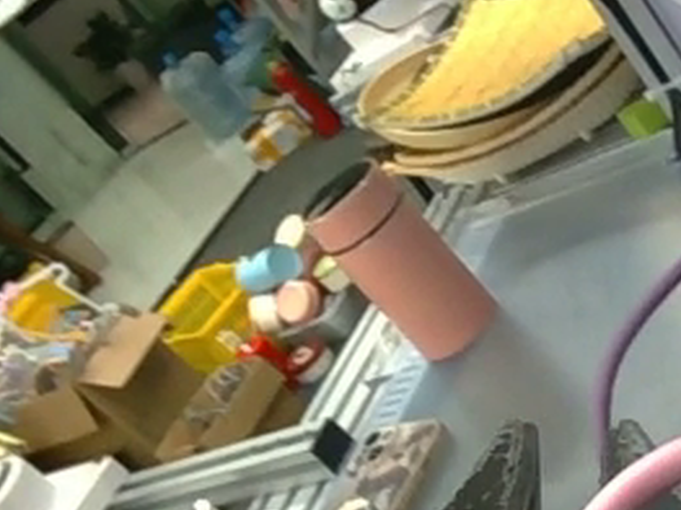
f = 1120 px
Along the optical axis, what's the offset from the spot at pixel (301, 337) to the spot at pixel (58, 120)?
(A) 4.13 m
(B) 2.70 m
=> (B)
Of the two, the spot at pixel (475, 332) and the spot at pixel (154, 270), which one is farther back?
(A) the spot at pixel (475, 332)
(B) the spot at pixel (154, 270)
=> (B)
What's the distance to the spot at pixel (71, 306) from the camera position?
(A) 6.85 m
(B) 1.60 m
(C) 14.15 m
(D) 3.31 m
=> (D)
distance from the spot at pixel (71, 306) to the spot at pixel (475, 332)?
(A) 1.75 m
(B) 2.68 m
(C) 1.14 m
(D) 4.10 m
=> (B)
Give the depth of the spot at pixel (141, 255) relative to the camera.
(A) 2.98 m
(B) 5.03 m
=> (B)
Looking at this photo, what's the depth of the spot at pixel (444, 19)?
(A) 1.32 m
(B) 2.67 m
=> (A)
